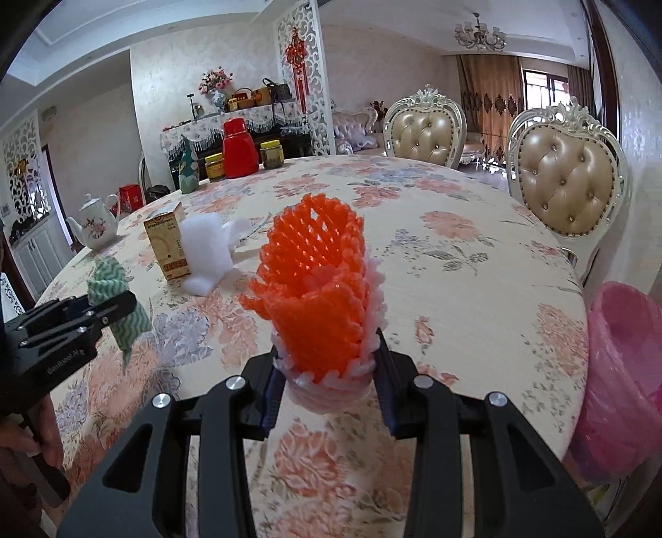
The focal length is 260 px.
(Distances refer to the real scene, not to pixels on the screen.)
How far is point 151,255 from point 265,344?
376 mm

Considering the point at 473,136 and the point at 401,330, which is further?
the point at 473,136

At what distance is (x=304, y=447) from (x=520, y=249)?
362mm

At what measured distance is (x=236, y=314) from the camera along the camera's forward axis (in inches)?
9.94

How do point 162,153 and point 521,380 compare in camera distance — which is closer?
point 521,380

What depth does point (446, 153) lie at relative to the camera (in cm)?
109.6

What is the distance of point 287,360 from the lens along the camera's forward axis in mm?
90

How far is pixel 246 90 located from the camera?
7.556ft

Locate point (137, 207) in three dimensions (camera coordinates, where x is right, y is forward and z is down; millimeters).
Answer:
(-2208, 2238, -732)

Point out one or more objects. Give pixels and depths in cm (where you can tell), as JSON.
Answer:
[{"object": "carton", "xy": [168, 244], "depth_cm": 30.4}, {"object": "pink bag", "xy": [621, 373]}, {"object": "net", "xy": [319, 290]}, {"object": "cloth", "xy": [131, 329], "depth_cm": 16.0}]

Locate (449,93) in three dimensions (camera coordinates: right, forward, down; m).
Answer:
(2.589, 4.088, -3.884)

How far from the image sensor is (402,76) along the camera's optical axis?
133.45 inches

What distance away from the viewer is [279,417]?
0.15 meters

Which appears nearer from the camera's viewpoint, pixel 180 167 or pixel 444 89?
pixel 180 167

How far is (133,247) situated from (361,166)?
0.73m

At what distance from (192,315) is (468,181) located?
690mm

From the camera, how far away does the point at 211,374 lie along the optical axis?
0.19 meters

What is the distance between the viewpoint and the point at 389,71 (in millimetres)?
3234
